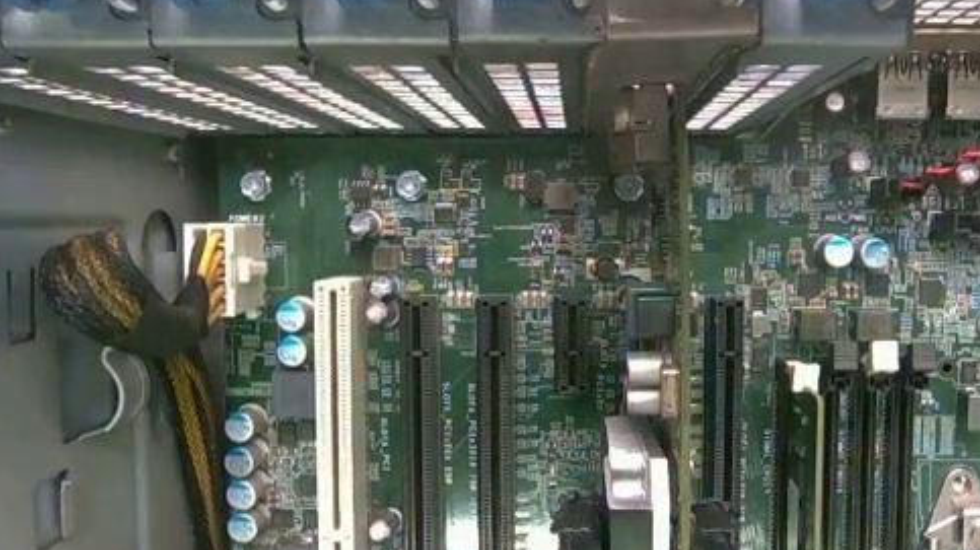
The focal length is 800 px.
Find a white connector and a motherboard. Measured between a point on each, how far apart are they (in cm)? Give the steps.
White connector: pixel (244, 236), depth ≈ 20.1 cm
Motherboard: pixel (952, 372), depth ≈ 22.0 cm
Offset in the image plane ≈ 19.1 cm
Depth offset = 22.0 − 20.1 = 1.9 cm
Total distance = √(offset in the image plane² + depth offset²) = √(19.1² + 1.9²) = 19.2 cm
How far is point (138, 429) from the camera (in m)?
0.189
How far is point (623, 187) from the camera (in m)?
0.214
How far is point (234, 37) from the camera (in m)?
0.106
